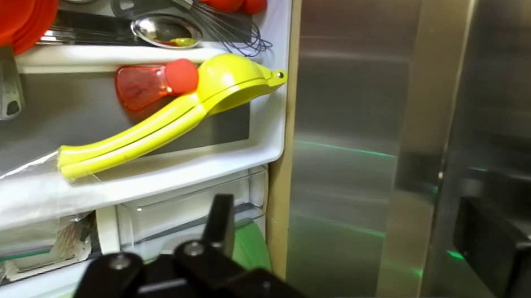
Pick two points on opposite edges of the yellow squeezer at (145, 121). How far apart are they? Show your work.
True size ≈ 21.1 cm
Opposite edges: (57, 165), (260, 65)
Apparent size = √((260 - 57)² + (165 - 65)²) = 226 px
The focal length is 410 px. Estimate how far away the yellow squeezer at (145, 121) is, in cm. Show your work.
Distance = focal length × true size / apparent size = 410 × 21.1 / 226 = 38.3 cm
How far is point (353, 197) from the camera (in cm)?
49.0
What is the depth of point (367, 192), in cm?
48.6
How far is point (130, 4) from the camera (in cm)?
37.4
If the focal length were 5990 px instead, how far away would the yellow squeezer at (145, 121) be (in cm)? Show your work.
Distance = focal length × true size / apparent size = 5990 × 21.1 / 226 = 559.2 cm
